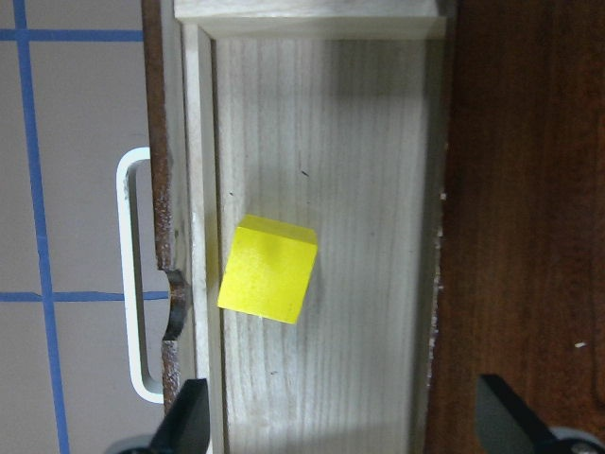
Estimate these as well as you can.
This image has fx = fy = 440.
the camera and the spot at pixel (35, 216) more than 29 centimetres apart? Answer: Yes
the camera and the spot at pixel (227, 126) more than 40 centimetres apart? Answer: No
the camera and the spot at pixel (204, 297) more than 38 centimetres apart? Answer: No
the camera and the spot at pixel (524, 325) more than 10 centimetres apart? Answer: Yes
the camera and the spot at pixel (239, 316) more than 50 centimetres apart? Answer: No
the camera and the spot at pixel (106, 240) more than 70 centimetres apart? Answer: No
Length of the straight line joining the spot at pixel (106, 240) and the spot at pixel (35, 216)? Answer in a sentence. Answer: I get 6.8 centimetres.
